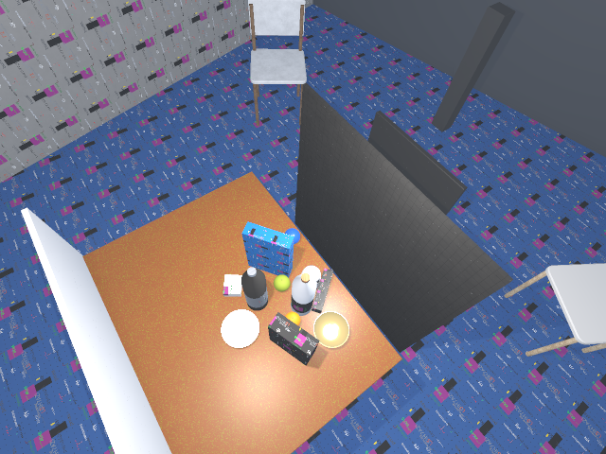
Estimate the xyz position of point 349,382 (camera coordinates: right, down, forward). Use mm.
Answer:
(175, 582, 1292)

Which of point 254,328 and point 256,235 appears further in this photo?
point 254,328

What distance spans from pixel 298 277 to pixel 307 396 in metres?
0.447

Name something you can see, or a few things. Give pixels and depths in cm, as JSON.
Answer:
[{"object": "bottle", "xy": [255, 288], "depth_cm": 120.4}, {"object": "plate", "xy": [240, 328], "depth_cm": 136.6}, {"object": "box", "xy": [322, 290], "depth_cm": 142.4}]

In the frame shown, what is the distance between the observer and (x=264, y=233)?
1.259 metres

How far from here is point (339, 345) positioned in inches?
51.78

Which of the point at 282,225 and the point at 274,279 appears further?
the point at 282,225

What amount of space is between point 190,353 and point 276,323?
39.2 centimetres

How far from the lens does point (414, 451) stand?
188.9 centimetres

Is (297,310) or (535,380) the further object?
(535,380)

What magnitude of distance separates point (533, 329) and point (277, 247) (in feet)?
6.516

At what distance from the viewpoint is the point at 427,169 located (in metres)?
2.275

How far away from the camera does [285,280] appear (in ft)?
4.642

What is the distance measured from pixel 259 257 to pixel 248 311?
0.221 meters

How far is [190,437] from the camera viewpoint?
118.0cm

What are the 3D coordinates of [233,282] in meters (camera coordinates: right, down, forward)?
(-0.289, 0.230, 1.435)

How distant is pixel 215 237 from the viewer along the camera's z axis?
156.7 cm

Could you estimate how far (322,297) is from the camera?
141.0 cm
